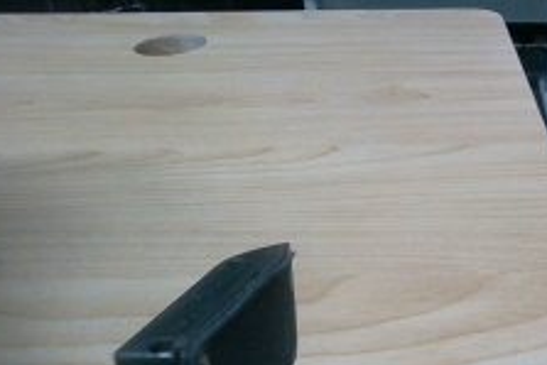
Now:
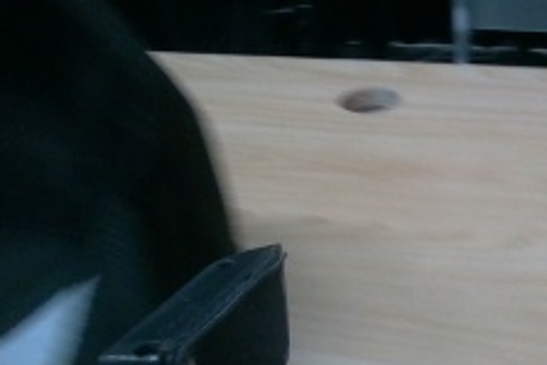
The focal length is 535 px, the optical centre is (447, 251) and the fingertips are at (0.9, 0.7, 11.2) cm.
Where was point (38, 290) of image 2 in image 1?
out of view
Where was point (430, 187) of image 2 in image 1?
[231, 113]
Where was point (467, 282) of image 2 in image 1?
[264, 191]
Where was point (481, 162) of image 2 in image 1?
[292, 88]
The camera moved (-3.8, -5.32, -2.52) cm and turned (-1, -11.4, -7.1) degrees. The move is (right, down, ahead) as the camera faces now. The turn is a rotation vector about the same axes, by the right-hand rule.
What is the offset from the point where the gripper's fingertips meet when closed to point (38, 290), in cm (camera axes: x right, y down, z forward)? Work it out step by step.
Match in image 1: out of view, so can't triangulate
Depth by eye: about 24.3 cm
Right of the camera: about -18.8 cm
Down from the camera: about 1.8 cm
Offset = (right, down, depth) - fingertips = (-18.8, 1.8, 24.3) - (0.9, 0.7, 11.2) = (-19.7, 1.1, 13.1) cm
If I closed now, would that point be between the fingertips? no
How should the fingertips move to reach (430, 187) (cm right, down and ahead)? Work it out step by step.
Match in image 1: (231, 113)
Lens distortion: small
Without the rotation = (231, 113) rotated by (1, 11.4, 7.1) degrees = (364, 93)
Disparity in y = 93 - 187 = -94 px
Pixels from centre = 93 - 251 = -158 px
Depth = (focal length * move down - pixels from centre * move ahead) / disparity = (535 * (-5.32) - (-158) * (-2.52)) / (-94) = (-2846.2 - 398.16) / (-94) = -3244.36 / (-94) = 34.5 cm
Right of the camera = (x - centre x) * depth / focal length = (430 - 447) * 34.5 / 535 = -1.1 cm
Down from the camera = (y - centre y) * depth / focal length = (187 - 251) * 34.5 / 535 = -4.1 cm
Offset = (right, down, depth) - fingertips = (-1.1, -4.1, 34.5) - (0.9, 0.7, 11.2) = (-2.0, -4.8, 23.3) cm
If I closed now, would that point be between the fingertips? no
